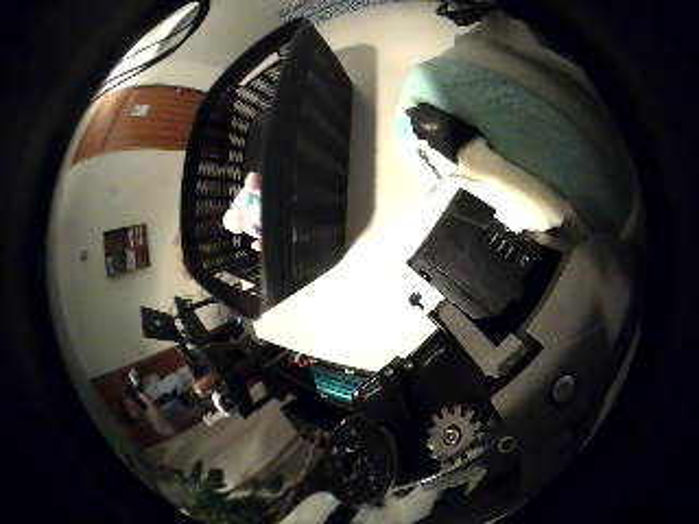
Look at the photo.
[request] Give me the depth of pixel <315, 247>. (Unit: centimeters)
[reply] 15.5 cm
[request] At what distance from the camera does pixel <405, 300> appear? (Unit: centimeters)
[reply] 19.9 cm
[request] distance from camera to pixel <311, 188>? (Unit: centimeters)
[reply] 13.5 cm
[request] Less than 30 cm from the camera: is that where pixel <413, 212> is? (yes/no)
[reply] yes
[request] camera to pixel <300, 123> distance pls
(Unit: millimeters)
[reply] 104 mm
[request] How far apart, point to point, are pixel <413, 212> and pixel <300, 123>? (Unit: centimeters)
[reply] 14.6 cm
